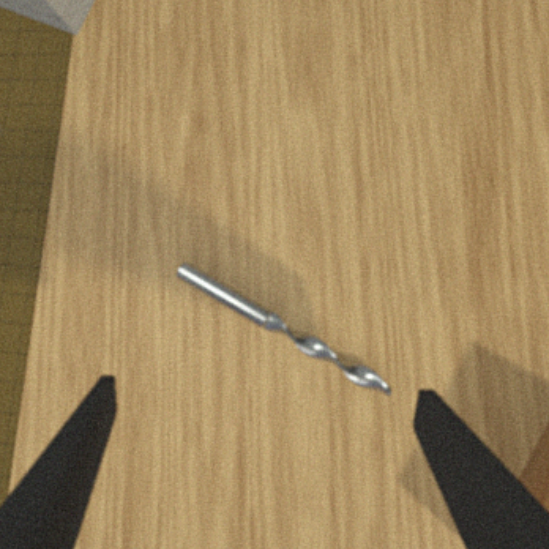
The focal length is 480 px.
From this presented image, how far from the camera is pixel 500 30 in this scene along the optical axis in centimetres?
15.6

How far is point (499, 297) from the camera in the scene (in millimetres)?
154

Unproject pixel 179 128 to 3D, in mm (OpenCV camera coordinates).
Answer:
(-34, -52, 162)

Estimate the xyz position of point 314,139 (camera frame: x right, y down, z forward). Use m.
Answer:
(0.013, -0.046, 0.159)

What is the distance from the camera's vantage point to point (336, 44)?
0.160m

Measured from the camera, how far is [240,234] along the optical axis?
0.525 ft

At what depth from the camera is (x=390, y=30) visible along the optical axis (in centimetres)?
15.8

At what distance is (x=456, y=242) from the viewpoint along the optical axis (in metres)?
0.156

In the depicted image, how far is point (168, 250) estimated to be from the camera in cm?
16.2

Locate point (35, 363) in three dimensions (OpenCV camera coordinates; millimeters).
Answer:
(-85, 31, 164)

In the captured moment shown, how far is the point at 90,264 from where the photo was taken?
163 mm

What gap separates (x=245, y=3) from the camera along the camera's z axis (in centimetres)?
16.2
